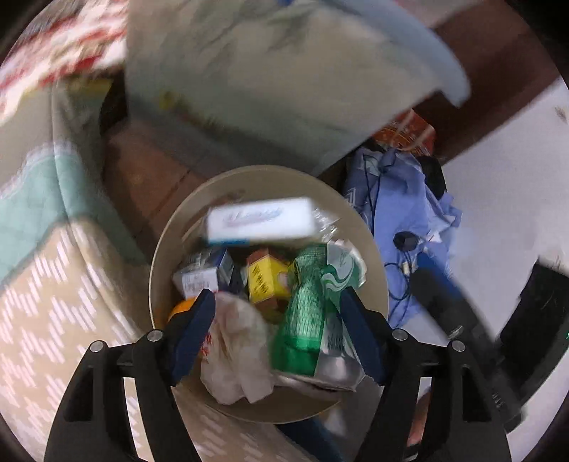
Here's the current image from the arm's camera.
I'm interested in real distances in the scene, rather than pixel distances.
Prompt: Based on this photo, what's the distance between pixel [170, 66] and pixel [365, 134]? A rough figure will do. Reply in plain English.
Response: The 3D distance between pixel [170, 66] and pixel [365, 134] comes to 10 inches.

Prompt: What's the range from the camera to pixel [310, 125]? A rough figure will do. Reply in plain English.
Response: The range from the camera to pixel [310, 125] is 8 inches.

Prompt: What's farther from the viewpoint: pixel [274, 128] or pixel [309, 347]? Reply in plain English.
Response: Of pixel [274, 128] and pixel [309, 347], the camera is farther from pixel [274, 128].

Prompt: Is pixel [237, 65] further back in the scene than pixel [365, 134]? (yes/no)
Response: no

